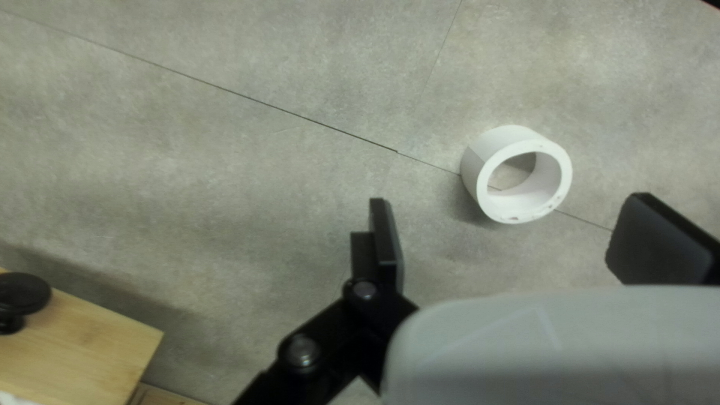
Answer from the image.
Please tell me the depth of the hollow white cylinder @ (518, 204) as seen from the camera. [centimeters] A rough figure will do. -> 30 centimeters
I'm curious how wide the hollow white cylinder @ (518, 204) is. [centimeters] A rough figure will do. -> 6 centimeters
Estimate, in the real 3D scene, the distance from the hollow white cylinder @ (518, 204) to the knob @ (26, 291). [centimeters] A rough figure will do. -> 31 centimeters
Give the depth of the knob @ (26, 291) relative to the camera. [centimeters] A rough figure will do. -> 22 centimeters
